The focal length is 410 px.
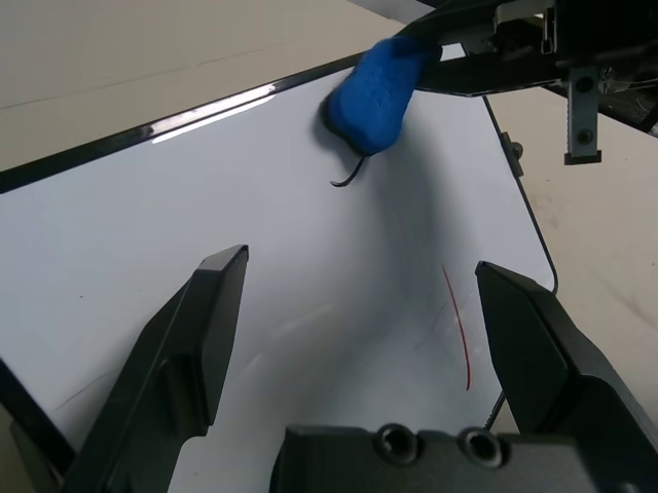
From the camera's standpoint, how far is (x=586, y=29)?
0.151 meters

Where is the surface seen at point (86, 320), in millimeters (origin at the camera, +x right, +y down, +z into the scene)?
(-55, 16, 91)

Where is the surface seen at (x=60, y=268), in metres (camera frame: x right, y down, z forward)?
(-0.060, 0.004, 0.089)

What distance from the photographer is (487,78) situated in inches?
7.38

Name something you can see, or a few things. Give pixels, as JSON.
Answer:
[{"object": "red stroke", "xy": [464, 340]}, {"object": "black stroke", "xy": [353, 177]}]

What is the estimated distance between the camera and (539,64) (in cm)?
17.5

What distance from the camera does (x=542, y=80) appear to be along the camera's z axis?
0.177 metres

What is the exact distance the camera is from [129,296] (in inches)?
3.83

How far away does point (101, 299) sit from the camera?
93 millimetres

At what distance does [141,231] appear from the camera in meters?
0.102

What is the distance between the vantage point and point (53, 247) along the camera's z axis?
0.293 feet
